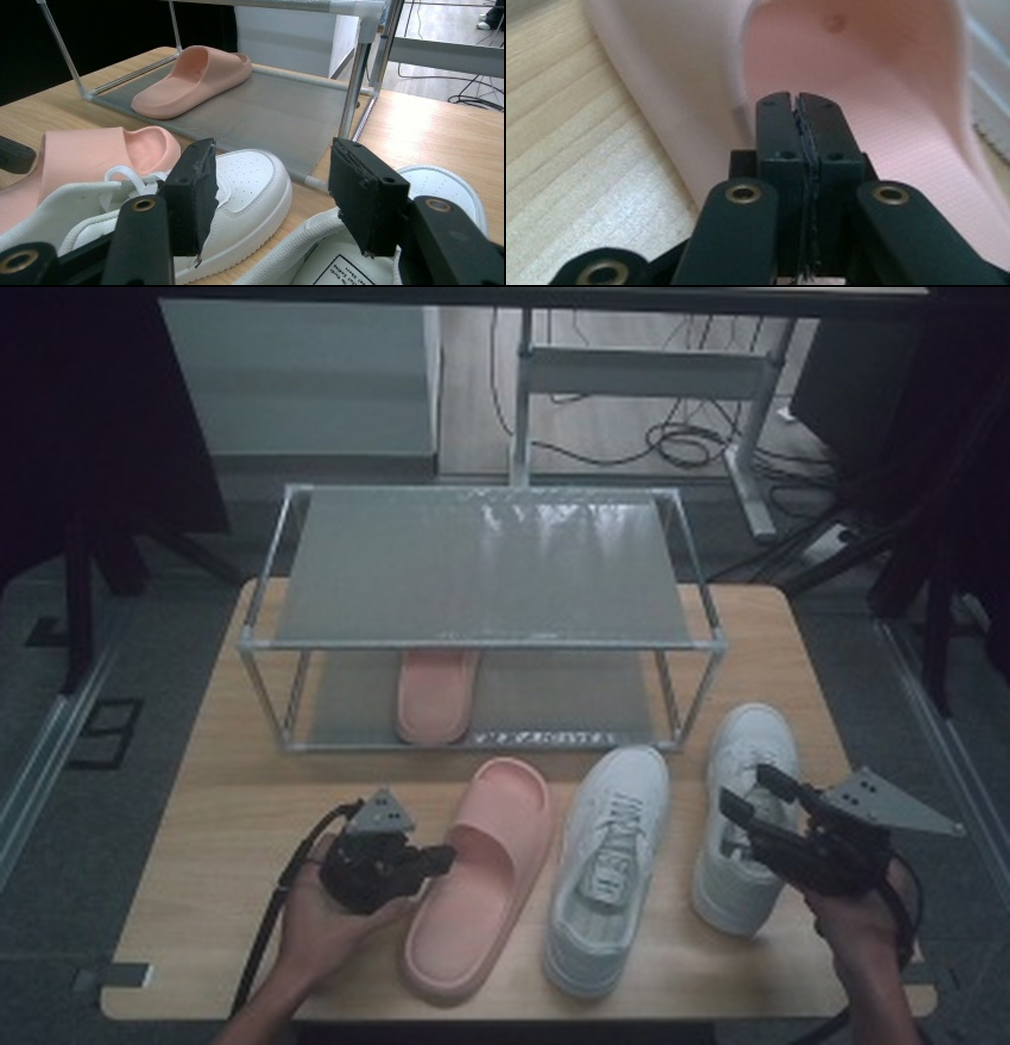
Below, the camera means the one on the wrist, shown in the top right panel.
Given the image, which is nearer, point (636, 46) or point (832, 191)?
point (832, 191)

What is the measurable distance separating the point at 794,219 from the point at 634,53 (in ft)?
0.290

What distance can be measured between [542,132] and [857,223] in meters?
0.121

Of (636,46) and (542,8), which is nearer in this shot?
(636,46)

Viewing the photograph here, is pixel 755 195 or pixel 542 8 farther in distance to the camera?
pixel 542 8

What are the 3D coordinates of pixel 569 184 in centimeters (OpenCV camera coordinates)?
(-6.2, 1.4, 14.3)

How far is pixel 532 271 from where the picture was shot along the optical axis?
129mm

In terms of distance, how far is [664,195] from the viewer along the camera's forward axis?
0.485ft

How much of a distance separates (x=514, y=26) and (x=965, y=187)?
0.598ft

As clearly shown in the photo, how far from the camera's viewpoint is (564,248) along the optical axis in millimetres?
134

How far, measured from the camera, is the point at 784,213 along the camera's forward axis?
0.081 m

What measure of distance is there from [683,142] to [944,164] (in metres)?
0.095

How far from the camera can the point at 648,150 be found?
154 millimetres

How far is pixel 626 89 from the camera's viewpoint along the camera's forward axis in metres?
0.163

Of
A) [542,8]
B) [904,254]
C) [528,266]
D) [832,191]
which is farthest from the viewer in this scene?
[542,8]

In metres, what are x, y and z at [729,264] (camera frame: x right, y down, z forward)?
(-0.004, 0.017, 0.059)

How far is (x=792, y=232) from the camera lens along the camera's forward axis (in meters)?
0.081

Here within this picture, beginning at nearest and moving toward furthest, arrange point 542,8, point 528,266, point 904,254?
point 904,254, point 528,266, point 542,8

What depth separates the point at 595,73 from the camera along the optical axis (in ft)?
0.541

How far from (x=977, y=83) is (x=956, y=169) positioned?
46 mm

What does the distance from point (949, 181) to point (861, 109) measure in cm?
4.2

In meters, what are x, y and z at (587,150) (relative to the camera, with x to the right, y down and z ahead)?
(-0.059, 0.003, 0.150)

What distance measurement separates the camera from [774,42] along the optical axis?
0.176 metres
